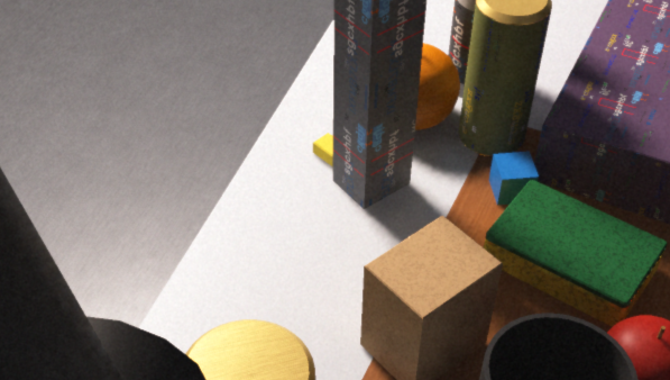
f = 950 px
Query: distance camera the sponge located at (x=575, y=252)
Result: 0.659 m
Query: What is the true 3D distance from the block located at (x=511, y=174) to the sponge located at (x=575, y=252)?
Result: 0.083 m
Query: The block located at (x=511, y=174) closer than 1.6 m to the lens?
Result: yes
